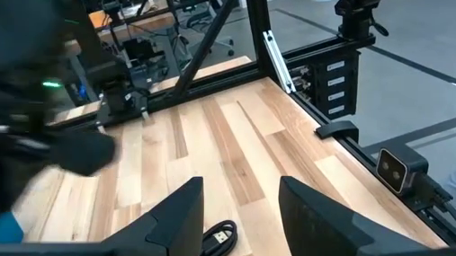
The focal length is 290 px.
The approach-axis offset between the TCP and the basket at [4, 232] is 24.0 centimetres.
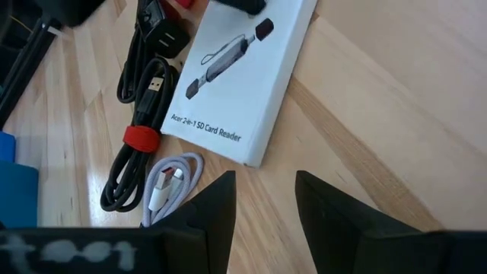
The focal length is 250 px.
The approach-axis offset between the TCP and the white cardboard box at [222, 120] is 5.2 centimetres.
